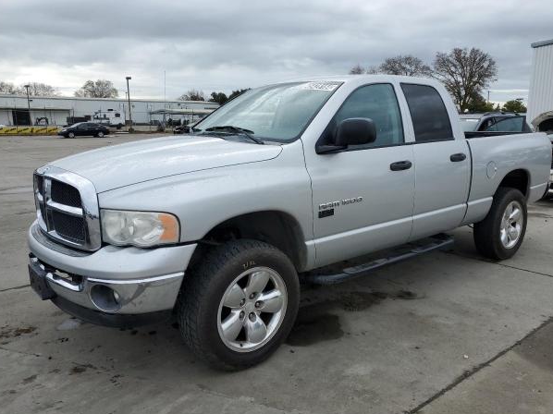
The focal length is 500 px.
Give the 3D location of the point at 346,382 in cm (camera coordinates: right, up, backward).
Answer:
(43, -109, -308)

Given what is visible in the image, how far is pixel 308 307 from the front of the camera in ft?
14.1

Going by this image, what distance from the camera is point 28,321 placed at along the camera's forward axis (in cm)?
408

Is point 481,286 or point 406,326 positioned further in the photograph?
point 481,286

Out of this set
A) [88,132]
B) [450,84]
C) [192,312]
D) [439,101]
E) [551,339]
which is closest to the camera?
[192,312]

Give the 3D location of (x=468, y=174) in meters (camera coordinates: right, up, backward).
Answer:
(1.83, 0.31, -4.70)

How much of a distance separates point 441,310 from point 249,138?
2178 mm

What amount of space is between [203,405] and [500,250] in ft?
12.9

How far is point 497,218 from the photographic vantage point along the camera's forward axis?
523 cm

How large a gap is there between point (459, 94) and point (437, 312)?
5753 centimetres

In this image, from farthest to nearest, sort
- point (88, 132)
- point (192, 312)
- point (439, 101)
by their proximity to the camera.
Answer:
point (88, 132) > point (439, 101) > point (192, 312)

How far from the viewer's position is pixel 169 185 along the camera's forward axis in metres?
2.86

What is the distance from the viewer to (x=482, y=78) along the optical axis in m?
55.9

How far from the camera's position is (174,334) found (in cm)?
383

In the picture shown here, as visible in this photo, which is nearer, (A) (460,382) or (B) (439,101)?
(A) (460,382)

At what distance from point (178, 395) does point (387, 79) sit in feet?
9.81

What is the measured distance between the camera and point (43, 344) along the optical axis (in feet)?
12.1

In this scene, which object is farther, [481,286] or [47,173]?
[481,286]

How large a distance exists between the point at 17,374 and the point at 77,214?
121cm

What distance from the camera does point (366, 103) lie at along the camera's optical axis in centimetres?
400

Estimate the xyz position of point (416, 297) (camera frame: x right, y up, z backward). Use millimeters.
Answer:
(1280, -823, -4512)

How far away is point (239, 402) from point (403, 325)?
5.21ft

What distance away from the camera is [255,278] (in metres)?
3.16
